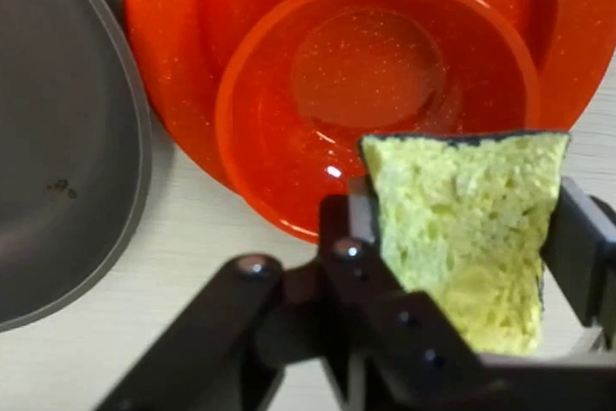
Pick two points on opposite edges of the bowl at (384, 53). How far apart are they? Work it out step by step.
True size: about 15.6 cm
Edges: (222, 159), (502, 17)
Apparent size = sqrt((502 - 222)^2 + (159 - 17)^2) = 314 px
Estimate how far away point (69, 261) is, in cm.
38.7
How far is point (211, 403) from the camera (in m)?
0.091
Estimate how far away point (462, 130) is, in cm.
35.6
